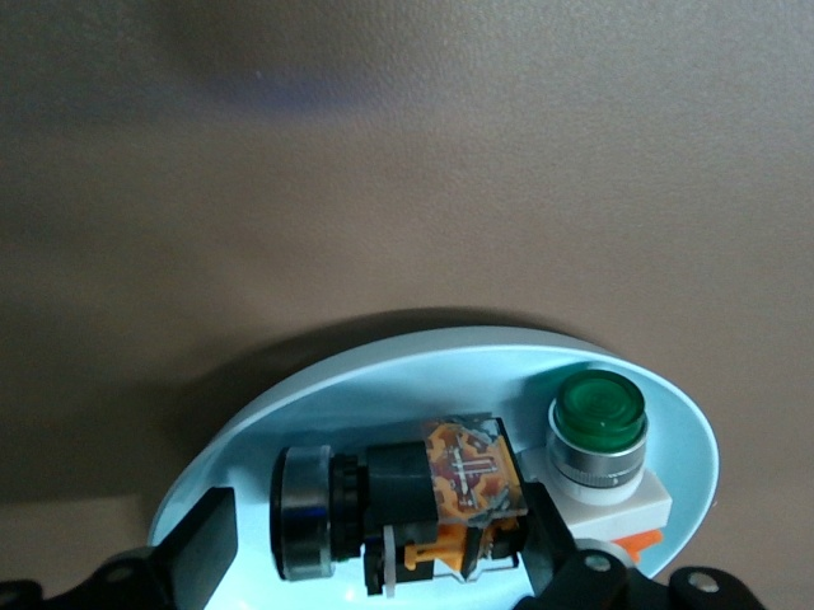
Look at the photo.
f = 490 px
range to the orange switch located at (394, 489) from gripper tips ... 40 mm
